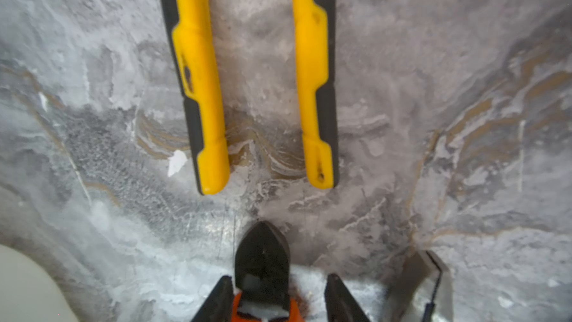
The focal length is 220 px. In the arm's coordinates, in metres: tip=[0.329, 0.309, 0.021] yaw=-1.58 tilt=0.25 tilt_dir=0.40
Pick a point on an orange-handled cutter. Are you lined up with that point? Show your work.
Orange-handled cutter: at (262, 258)
Spot straight below the gripper: (283, 288)
Error right in the picture ≈ -0.009 m
Error up in the picture ≈ 0.016 m
Picture right, in the arm's axes = (cos(yaw), sin(yaw)) = (cos(-1.58), sin(-1.58)) = (-0.009, -1.000)
Picture up, in the arm's axes = (-sin(yaw), cos(yaw)) = (1.000, -0.009)
Move = error right × picture right + error up × picture up = -0.009 × (-0.009, -1.000) + 0.016 × (1.000, -0.009) = (0.016, 0.009) m
Goal = tip + move = (0.329, 0.309) + (0.016, 0.009) = (0.345, 0.318) m
Distance to move = √(0.016² + 0.009²) = 0.018 m
Lined up (within 0.02 m)? 0.018 < 0.02, so yes
